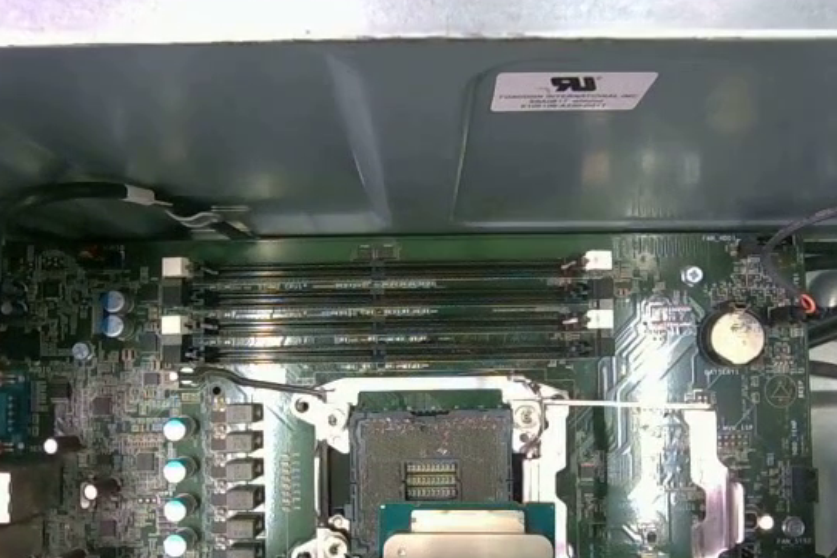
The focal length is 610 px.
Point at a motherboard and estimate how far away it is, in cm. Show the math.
Position in the image: (225, 404)
Opposite edges: (8, 479), (809, 462)
Size in pixels = √((809 - 8)² + (479 - 462)²) = 801 px
Physical size ≈ 28.4 cm
Depth = focal length · physical size / size in pixels = 610 · 28.4 / 801 = 21.6 cm
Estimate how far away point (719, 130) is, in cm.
13.9
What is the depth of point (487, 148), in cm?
15.0
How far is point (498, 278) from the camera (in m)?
0.227
